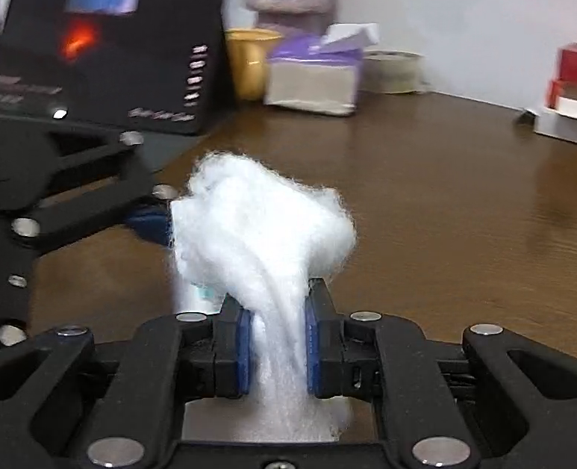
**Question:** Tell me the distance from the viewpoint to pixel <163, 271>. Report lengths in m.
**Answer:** 0.321m.

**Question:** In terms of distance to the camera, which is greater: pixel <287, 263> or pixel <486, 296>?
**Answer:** Pixel <486, 296>.

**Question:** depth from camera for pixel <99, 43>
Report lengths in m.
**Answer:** 0.547m.

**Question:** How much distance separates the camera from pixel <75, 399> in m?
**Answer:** 0.082m.

